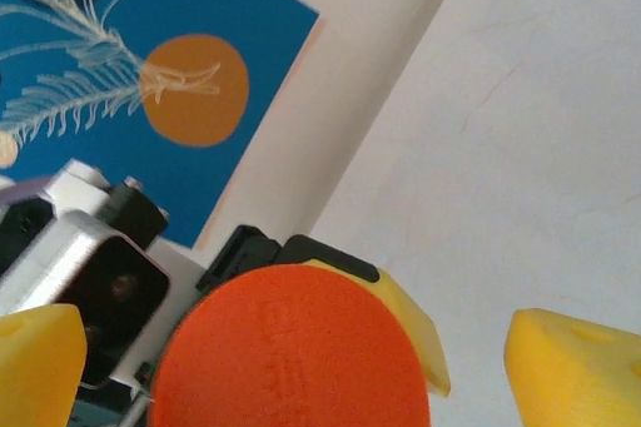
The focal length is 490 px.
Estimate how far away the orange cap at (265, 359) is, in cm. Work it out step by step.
Actual size ~ 4.7 cm
Endpoints: (162, 359), (416, 359)
Size in the image = 416 - 162 = 254 px
Distance from the camera = focal length * actual size / size in the image = 490 * 4.7 / 254 = 9.1 cm
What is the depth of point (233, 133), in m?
0.740
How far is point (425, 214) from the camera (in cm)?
54.5
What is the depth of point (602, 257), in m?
0.362
